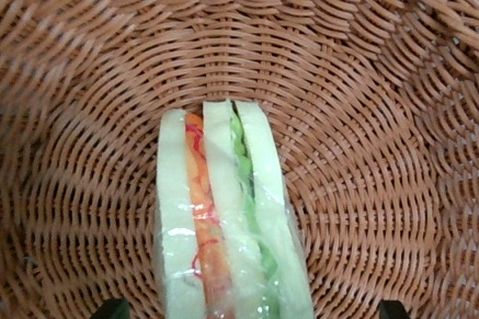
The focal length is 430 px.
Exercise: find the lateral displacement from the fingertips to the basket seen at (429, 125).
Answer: Right: 0.083 m
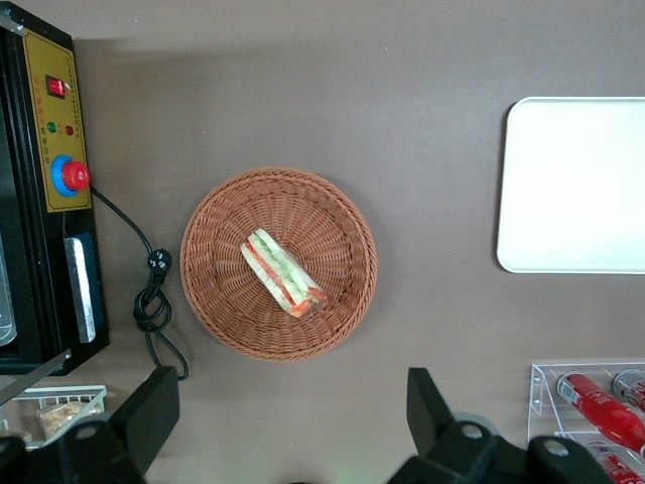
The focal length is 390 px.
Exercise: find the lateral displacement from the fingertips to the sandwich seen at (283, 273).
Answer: Left: 0.043 m
